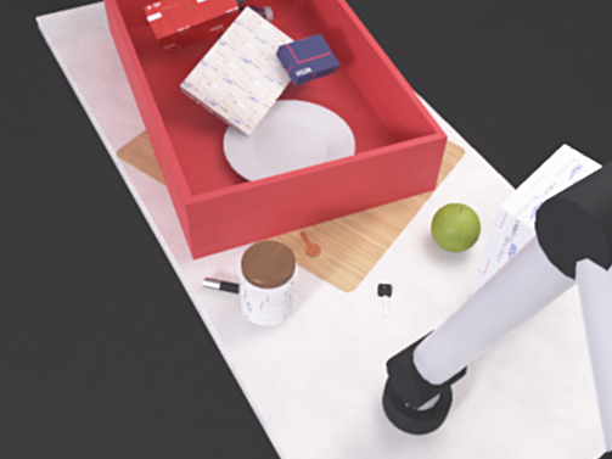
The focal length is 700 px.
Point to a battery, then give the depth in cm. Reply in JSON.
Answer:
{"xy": [222, 285], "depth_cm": 98.2}

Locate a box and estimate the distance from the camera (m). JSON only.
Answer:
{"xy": [192, 15], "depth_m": 1.217}

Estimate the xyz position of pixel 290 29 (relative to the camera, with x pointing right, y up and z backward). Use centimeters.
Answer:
(-3.3, 40.4, -139.2)

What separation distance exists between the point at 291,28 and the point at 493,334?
3.071 ft

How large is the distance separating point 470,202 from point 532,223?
294 mm

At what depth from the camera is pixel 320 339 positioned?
94.7 cm

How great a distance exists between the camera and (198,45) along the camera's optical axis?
1.35m

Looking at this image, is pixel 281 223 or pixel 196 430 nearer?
pixel 281 223

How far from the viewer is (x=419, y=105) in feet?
3.53

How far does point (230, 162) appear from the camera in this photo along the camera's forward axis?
44.27 inches

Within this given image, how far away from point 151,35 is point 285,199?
560mm

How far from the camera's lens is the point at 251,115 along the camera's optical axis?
116.9 cm

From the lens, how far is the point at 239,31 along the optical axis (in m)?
1.20

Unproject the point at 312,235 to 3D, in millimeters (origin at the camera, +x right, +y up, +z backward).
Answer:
(10, -9, -1058)

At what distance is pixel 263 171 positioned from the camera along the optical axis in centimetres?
112.5

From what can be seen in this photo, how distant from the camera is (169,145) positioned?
100.0cm

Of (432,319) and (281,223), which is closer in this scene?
(432,319)

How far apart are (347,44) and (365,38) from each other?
0.09 meters

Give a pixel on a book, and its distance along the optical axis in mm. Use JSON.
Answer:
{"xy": [241, 73], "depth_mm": 1181}
